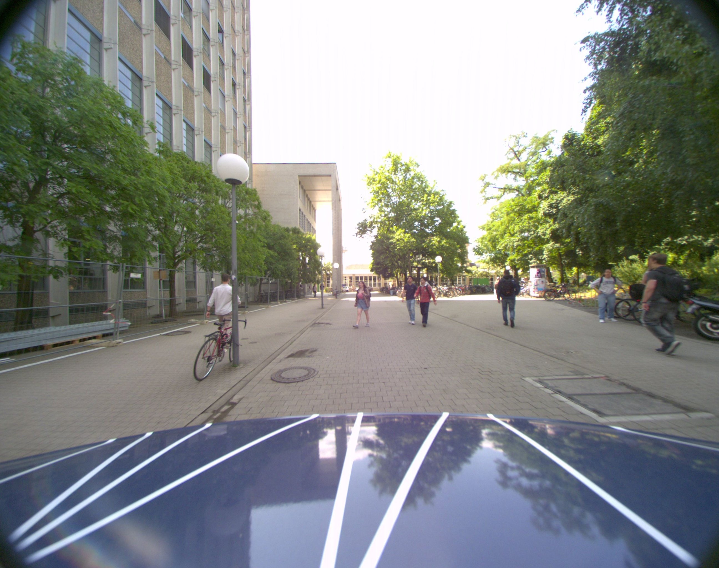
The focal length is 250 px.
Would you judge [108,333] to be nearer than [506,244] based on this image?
Yes

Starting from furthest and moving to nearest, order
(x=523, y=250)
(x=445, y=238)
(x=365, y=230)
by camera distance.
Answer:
(x=365, y=230) > (x=445, y=238) > (x=523, y=250)

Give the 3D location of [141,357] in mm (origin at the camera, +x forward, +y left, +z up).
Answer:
(5731, 4981, -1595)

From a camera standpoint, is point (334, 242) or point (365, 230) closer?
point (365, 230)

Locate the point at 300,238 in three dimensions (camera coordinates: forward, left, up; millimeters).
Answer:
(28143, 6770, 5384)

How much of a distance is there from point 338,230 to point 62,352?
3729cm

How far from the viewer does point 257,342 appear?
7.28 m

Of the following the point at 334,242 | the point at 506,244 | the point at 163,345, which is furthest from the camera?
the point at 334,242

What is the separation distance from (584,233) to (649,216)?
1.76m

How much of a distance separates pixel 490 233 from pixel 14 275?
3635cm

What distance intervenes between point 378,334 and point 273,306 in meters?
12.6

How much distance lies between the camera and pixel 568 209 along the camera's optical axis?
30.6ft

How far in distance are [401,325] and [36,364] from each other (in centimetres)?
928

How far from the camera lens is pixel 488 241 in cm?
3341

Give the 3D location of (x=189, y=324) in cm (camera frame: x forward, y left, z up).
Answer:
(949, 644, -141)

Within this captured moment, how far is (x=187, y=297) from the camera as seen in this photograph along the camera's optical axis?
2127 cm

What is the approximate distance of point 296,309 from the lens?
1694cm

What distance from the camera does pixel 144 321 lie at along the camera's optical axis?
12186mm

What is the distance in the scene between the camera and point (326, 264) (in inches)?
2485

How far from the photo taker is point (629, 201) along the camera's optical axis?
7.17 meters

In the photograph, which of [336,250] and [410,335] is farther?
[336,250]

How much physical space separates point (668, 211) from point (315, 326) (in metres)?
11.4

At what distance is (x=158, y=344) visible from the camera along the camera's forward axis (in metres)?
6.90
